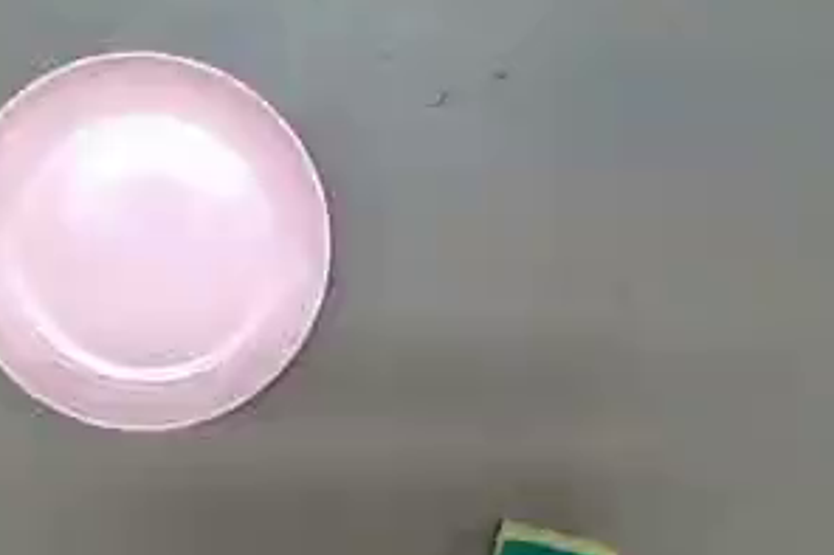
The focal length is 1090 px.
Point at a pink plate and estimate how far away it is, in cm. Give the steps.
Position in the image: (142, 246)
Opposite edges: (139, 54), (139, 429)
Apparent span = 429 - 54 = 375 px
True span: about 19.7 cm
Depth = focal length * true span / apparent span = 1090 * 19.7 / 375 = 57.3 cm
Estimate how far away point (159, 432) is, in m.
0.607
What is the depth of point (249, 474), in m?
0.612
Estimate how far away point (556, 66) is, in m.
0.579
